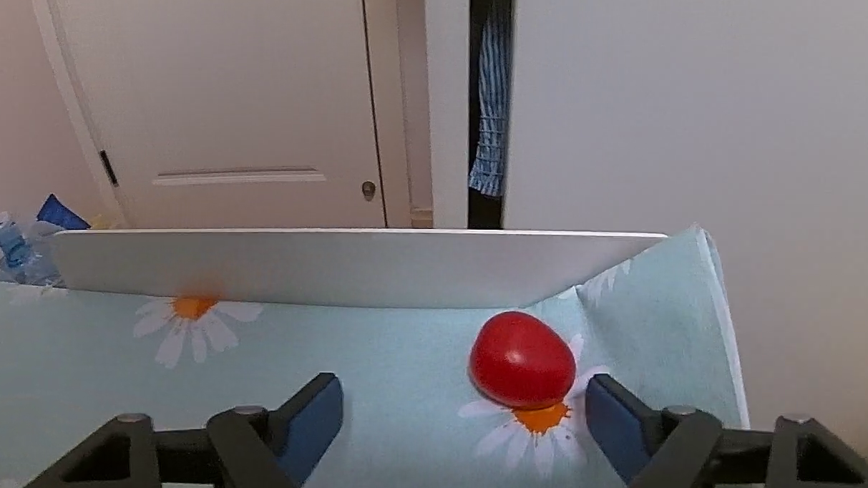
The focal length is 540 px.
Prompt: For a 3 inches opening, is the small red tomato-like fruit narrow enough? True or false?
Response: true

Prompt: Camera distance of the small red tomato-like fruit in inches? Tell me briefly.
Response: The depth is 6.6 inches.

